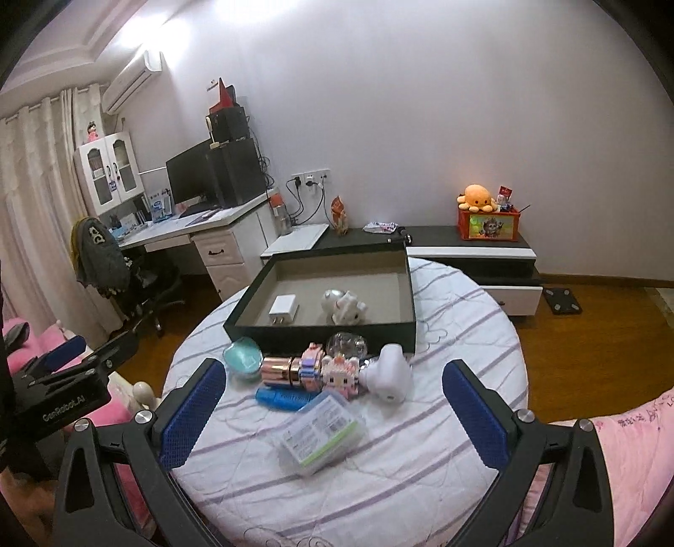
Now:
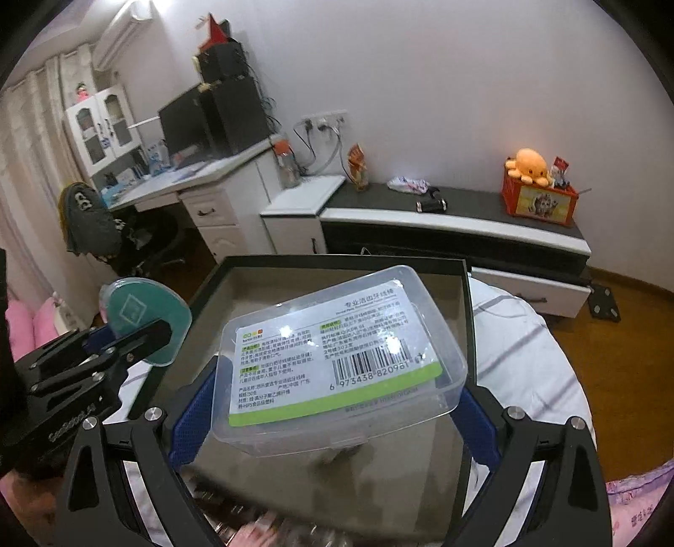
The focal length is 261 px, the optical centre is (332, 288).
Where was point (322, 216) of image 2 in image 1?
hidden
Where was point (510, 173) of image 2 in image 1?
[460, 206]
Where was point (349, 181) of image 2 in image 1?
[332, 228]
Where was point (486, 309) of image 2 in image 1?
[422, 267]
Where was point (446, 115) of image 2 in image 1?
[407, 166]
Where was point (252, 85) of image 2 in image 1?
[252, 145]
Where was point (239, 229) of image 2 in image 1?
[244, 268]
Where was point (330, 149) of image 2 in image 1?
[316, 202]
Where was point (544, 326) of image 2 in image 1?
[458, 271]
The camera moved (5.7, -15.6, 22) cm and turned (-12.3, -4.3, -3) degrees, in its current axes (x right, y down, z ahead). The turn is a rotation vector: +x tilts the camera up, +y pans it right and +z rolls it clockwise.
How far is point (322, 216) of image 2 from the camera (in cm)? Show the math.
Match in image 1: hidden, so can't triangulate
Depth ≈ 108.0 cm
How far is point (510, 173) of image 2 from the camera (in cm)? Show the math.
Match in image 1: (460, 206)
Lens distortion: too large to triangulate
Depth ≈ 76.6 cm
